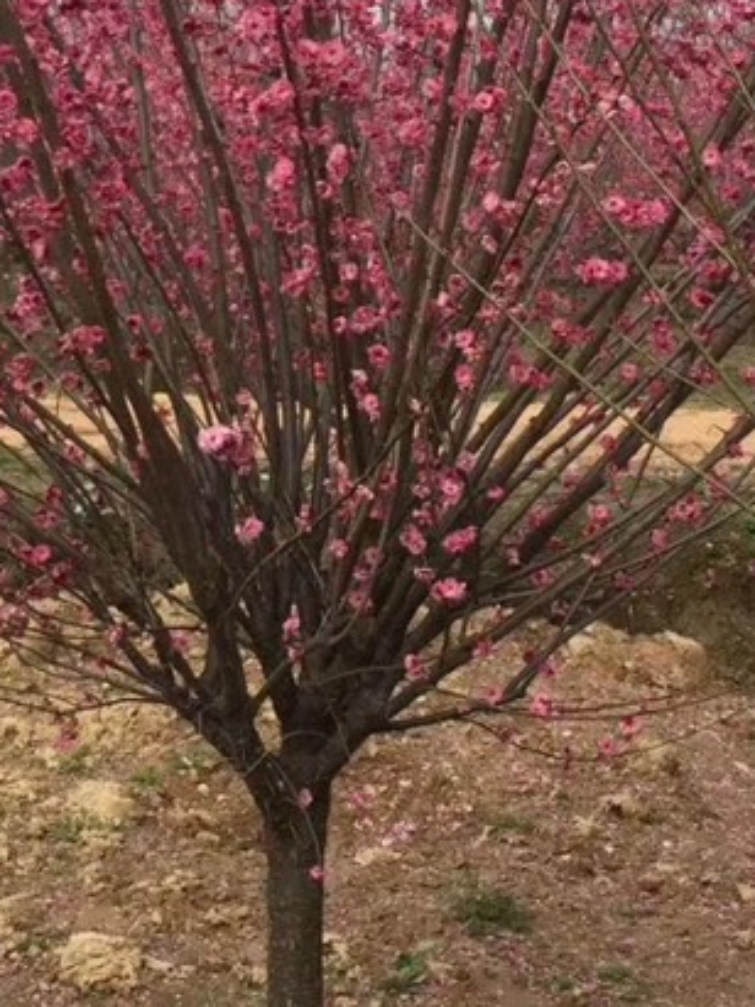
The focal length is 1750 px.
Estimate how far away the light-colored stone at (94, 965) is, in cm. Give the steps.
Endpoints: (54, 963), (146, 963)
Actual size ≈ 30.4 cm
Apparent size = 146 − 54 = 92 px
Distance = focal length × actual size / apparent size = 1750 × 30.4 / 92 = 578.3 cm
